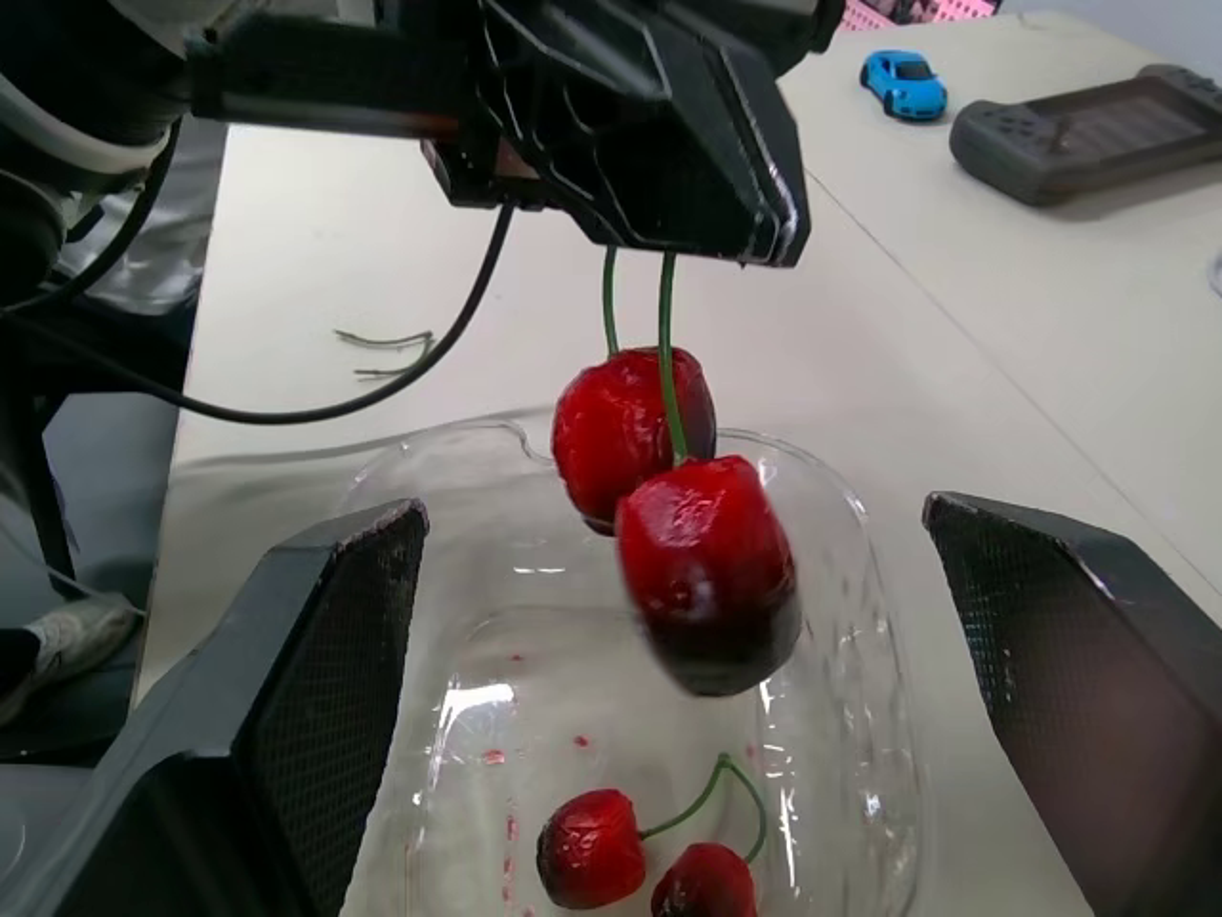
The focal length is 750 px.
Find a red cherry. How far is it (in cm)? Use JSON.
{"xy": [592, 854], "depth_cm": 19.7}
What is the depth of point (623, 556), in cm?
8.5
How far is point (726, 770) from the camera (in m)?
0.231
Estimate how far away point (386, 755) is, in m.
0.081
